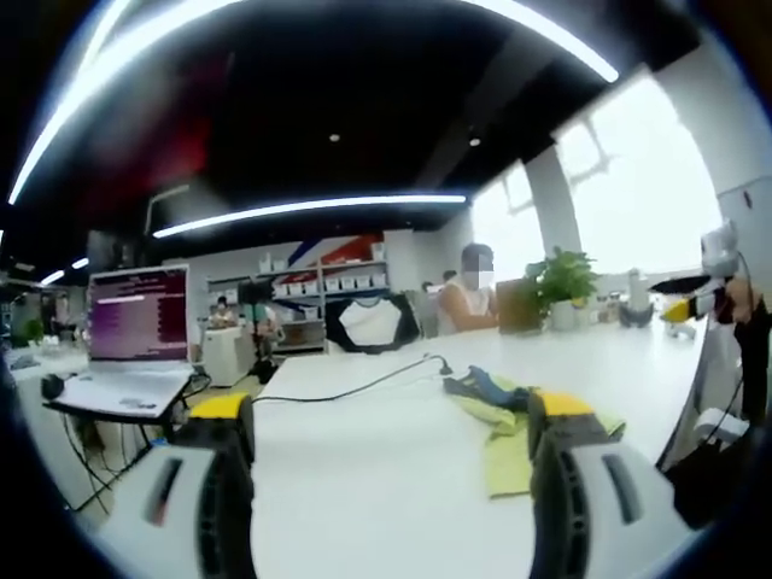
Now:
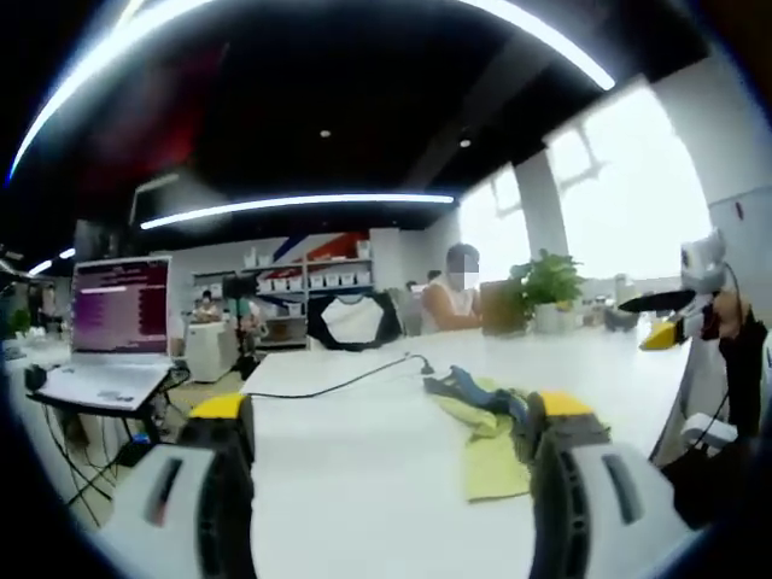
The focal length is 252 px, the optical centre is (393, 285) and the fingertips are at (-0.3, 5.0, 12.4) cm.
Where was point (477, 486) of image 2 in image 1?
[496, 482]
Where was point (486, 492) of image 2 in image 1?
[506, 489]
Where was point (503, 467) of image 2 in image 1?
[521, 464]
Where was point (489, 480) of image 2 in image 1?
[508, 477]
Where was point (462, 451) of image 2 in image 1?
[482, 450]
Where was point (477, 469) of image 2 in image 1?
[496, 467]
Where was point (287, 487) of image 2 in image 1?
[293, 488]
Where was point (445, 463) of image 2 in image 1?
[463, 462]
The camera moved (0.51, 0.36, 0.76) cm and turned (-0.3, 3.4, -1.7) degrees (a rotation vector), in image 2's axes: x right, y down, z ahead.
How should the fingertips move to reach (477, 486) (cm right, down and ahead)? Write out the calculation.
In image 1: (496, 482)
Lens distortion: too large to triangulate
Depth ≈ 20.9 cm
Right of the camera ≈ 9.6 cm
Down from the camera ≈ 23.0 cm
From the fingertips = (right, down, depth) - fingertips = (9.6, 23.0, 20.9) - (-0.3, 5.0, 12.4) = (9.9, 18.0, 8.5) cm
Is that point where the fingertips would close? no
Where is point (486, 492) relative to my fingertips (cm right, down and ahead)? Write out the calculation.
In image 1: (506, 489)
Lens distortion: too large to triangulate
Depth ≈ 19.4 cm
Right of the camera ≈ 10.4 cm
Down from the camera ≈ 22.9 cm
From the fingertips = (right, down, depth) - fingertips = (10.4, 22.9, 19.4) - (-0.3, 5.0, 12.4) = (10.7, 17.9, 7.0) cm
Is that point where the fingertips would close? no
